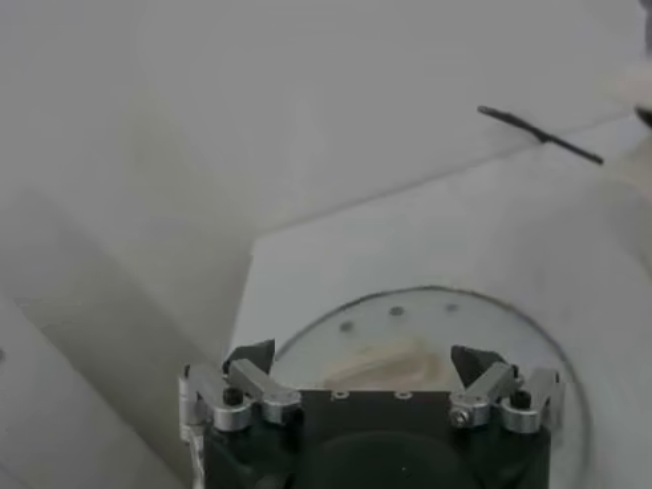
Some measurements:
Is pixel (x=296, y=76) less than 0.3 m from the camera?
no

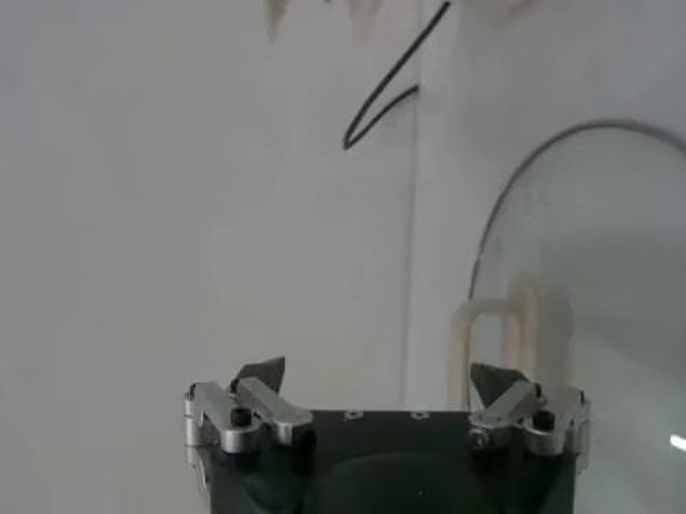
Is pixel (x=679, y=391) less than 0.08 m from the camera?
no

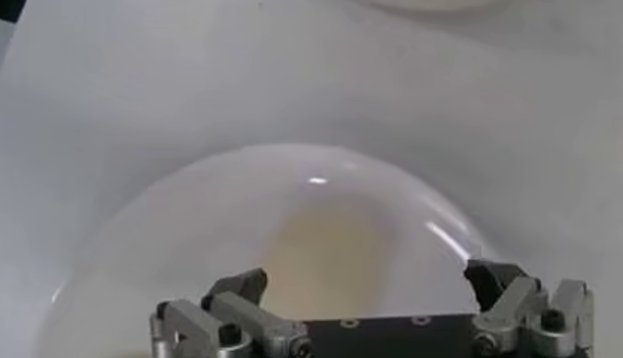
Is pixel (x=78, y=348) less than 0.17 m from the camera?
no

